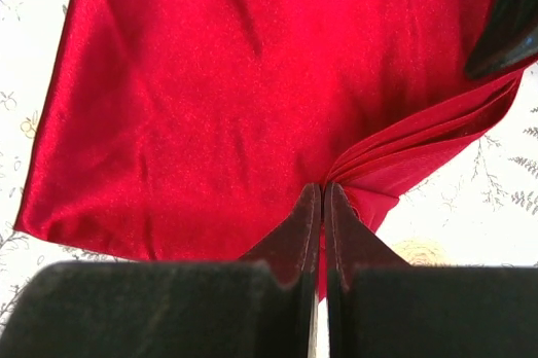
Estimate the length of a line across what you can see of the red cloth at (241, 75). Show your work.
Physical span ≈ 23.8 cm
Edges: (54, 75), (519, 75)
Apparent span = 519 - 54 = 465 px
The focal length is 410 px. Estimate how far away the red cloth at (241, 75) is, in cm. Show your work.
Distance from the camera = focal length × physical span / apparent span = 410 × 23.8 / 465 = 21.0 cm
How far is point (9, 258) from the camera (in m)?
0.205
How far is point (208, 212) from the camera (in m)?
0.210
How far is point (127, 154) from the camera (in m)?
0.203
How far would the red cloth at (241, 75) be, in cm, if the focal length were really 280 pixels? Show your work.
Distance from the camera = focal length × physical span / apparent span = 280 × 23.8 / 465 = 14.3 cm
